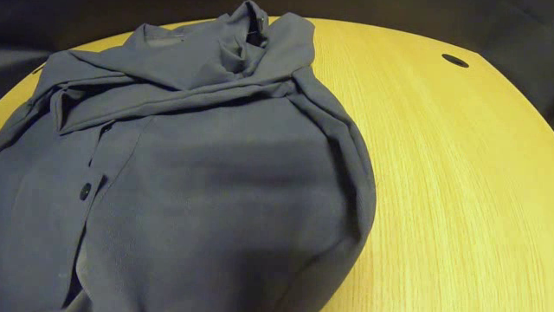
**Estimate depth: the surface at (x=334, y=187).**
approx. 18.7 centimetres

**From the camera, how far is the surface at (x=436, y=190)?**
approx. 19.5 centimetres

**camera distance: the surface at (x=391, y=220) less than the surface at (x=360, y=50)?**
yes

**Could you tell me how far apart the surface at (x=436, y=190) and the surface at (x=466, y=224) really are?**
approx. 4.0 centimetres

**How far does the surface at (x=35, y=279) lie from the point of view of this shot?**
approx. 11.9 centimetres

